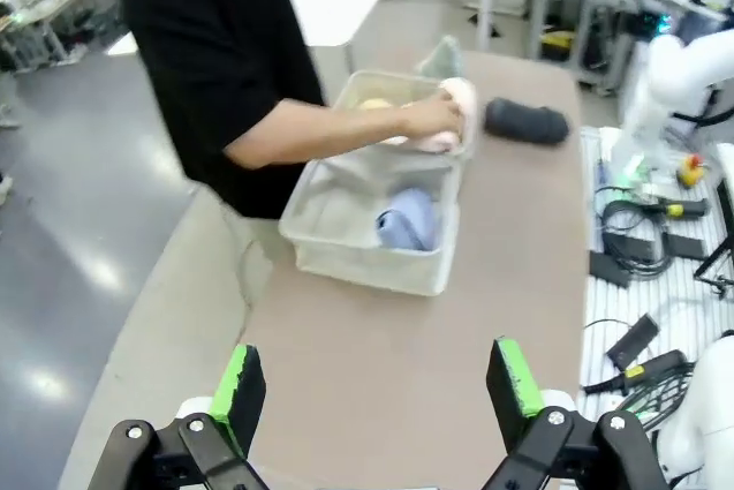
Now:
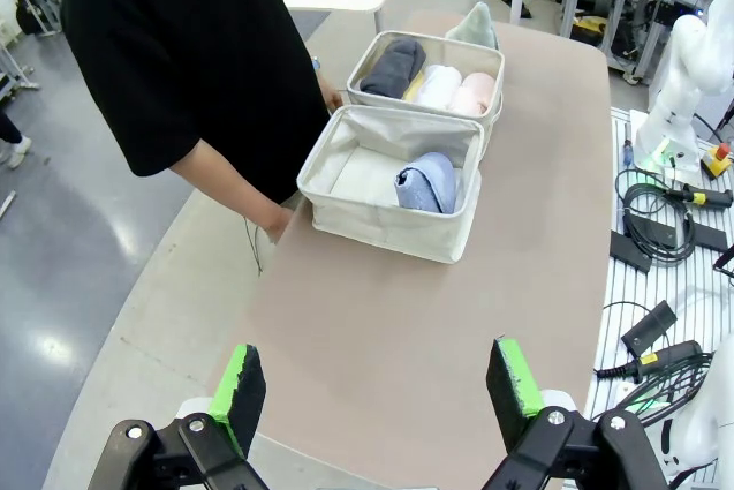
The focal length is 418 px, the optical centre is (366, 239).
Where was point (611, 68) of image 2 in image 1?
[580, 83]
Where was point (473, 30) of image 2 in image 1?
[441, 65]
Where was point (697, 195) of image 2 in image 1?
[674, 207]
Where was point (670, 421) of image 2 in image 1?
[657, 432]
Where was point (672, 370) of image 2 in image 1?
[658, 381]
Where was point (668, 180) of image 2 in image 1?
[645, 195]
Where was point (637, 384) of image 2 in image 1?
[625, 396]
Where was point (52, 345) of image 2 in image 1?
[47, 383]
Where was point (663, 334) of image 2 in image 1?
[646, 347]
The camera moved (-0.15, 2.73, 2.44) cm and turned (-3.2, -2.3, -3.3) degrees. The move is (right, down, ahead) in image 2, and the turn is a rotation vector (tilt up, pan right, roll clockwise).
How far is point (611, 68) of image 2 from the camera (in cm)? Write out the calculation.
In image 1: (580, 83)
Lens distortion: too large to triangulate
Depth ≈ 223.1 cm
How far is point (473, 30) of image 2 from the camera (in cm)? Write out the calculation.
In image 1: (441, 65)
Lens distortion: too large to triangulate
Depth ≈ 88.4 cm
